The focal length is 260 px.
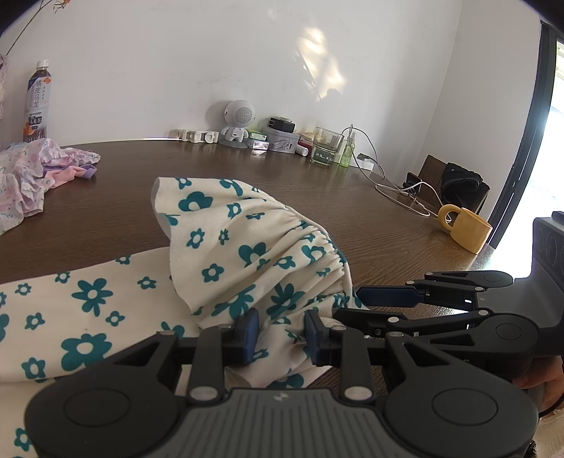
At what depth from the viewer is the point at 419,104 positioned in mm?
1102

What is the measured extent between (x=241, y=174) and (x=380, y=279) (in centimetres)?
31.0

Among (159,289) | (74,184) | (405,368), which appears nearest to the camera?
(405,368)

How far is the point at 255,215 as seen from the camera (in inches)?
7.38

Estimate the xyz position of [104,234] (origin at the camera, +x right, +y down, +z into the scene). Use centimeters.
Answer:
(-16.9, -2.0, 20.9)

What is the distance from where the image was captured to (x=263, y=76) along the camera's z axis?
631 mm

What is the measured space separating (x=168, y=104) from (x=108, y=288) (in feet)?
1.909

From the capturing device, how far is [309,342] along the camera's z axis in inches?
4.83

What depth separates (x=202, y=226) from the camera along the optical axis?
0.156 m

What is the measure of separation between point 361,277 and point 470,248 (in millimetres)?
415

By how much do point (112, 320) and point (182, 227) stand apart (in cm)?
7.1

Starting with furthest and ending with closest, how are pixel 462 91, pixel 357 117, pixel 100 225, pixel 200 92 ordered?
pixel 462 91 > pixel 357 117 > pixel 200 92 > pixel 100 225

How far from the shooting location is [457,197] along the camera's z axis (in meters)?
1.047

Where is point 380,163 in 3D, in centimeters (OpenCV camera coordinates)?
(48.8, -45.5, 118.6)

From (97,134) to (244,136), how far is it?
396 millimetres

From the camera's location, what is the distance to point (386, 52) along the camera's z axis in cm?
78.9

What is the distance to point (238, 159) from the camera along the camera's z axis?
0.542 m

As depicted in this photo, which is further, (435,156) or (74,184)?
(435,156)

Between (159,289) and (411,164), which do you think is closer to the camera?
(159,289)

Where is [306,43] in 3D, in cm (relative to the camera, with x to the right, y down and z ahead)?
(7.7, -66.4, 62.2)

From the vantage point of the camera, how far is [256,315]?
0.134 meters

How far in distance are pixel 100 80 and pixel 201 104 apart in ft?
0.925

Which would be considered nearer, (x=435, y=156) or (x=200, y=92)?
(x=200, y=92)
